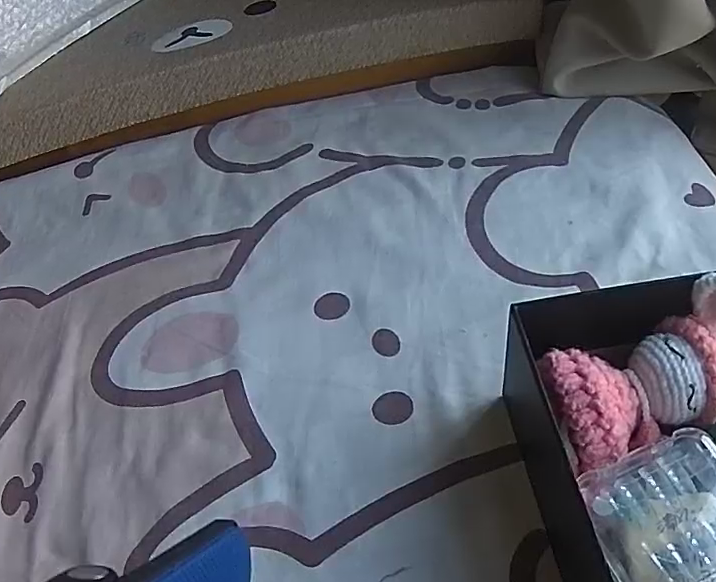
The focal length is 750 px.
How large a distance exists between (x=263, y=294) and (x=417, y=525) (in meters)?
0.179

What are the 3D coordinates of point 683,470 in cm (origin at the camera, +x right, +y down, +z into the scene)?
(13.8, 7.7, 29.1)

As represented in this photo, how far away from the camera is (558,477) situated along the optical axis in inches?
11.37

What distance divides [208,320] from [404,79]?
0.898 feet

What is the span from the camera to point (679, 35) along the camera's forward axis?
19.53 inches

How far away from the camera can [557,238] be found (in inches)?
17.80

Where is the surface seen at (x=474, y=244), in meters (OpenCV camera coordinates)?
(0.071, -0.029, 0.457)

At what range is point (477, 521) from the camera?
33.2 centimetres

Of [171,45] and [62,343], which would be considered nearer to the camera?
[62,343]

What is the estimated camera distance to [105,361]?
435 millimetres

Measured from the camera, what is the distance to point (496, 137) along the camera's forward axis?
53.1cm

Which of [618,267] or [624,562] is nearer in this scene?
[624,562]

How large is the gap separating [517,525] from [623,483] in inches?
2.31

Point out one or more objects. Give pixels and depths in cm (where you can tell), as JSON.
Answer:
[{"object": "pink crochet doll", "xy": [671, 367], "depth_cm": 32.1}, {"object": "clear plastic case", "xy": [671, 518]}]

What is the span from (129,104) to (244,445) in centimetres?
31.3

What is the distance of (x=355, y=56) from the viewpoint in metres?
0.565

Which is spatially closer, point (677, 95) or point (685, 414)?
point (685, 414)

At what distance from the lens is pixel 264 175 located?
1.755 feet
